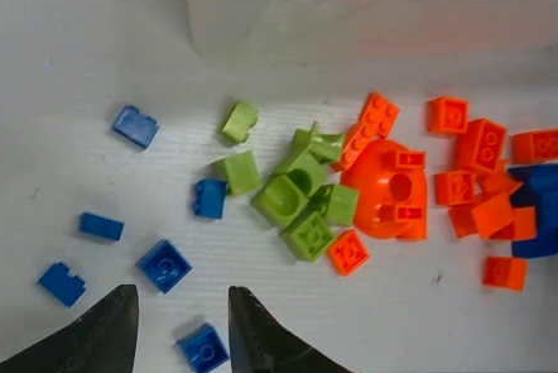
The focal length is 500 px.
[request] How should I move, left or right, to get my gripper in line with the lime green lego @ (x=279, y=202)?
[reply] The answer is right.
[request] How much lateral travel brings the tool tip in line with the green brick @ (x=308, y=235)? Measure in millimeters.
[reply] Estimate: 48 millimetres to the right.
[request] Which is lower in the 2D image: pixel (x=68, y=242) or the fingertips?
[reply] The fingertips are lower in the 2D image.
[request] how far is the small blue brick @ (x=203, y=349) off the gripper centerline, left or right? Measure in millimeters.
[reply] Roughly 4 millimetres to the right for the small blue brick @ (x=203, y=349).
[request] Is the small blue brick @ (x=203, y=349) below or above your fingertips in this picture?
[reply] In the picture, the small blue brick @ (x=203, y=349) is below the fingertips.
